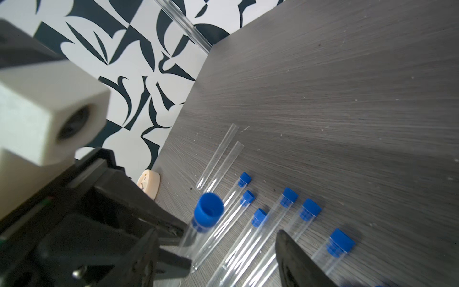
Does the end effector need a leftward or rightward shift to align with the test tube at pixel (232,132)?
right

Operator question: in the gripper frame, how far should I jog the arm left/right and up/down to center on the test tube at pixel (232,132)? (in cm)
2.0 to the right, then 4.7 down

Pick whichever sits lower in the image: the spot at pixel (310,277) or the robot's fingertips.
the spot at pixel (310,277)

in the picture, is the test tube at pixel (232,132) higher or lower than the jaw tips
higher

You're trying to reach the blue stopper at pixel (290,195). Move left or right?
right

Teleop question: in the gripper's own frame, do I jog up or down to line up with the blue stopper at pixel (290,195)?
down

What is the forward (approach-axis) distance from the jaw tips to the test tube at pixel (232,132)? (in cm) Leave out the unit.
26.6

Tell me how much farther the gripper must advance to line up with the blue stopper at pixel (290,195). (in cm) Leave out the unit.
8.7

